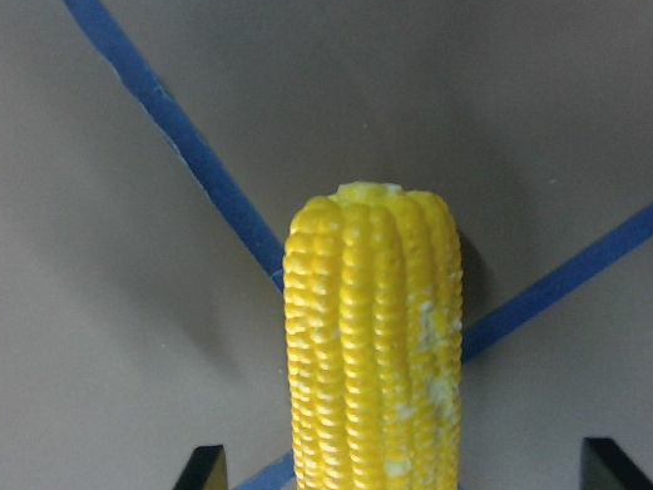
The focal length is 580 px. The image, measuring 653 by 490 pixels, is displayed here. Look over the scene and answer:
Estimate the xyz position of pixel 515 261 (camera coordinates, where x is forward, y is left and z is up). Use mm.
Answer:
(192, -63, -5)

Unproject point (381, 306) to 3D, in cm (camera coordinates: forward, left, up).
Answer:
(14.6, -1.4, -1.5)

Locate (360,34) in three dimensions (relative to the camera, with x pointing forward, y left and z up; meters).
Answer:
(0.181, -0.011, 0.066)

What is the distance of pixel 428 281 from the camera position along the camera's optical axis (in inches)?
5.84

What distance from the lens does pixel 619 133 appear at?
7.25 inches

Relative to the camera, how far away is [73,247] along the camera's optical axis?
0.641 feet

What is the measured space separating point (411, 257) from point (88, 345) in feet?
0.39

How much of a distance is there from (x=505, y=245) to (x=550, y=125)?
41 mm

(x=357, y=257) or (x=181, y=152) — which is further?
(x=181, y=152)

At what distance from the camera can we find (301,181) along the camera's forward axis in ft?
0.62

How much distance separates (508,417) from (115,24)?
0.18 metres

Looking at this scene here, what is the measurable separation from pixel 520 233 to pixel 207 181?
10.4 cm

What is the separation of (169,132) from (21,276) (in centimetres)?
7.0

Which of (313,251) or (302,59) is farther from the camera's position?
(302,59)

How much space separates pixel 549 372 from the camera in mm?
198

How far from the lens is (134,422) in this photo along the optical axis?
206mm

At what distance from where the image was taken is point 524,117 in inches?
7.24

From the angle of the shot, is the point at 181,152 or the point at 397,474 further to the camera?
the point at 181,152

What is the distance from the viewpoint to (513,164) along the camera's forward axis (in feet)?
0.61

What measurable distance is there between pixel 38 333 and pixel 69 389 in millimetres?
22

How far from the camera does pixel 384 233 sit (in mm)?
146
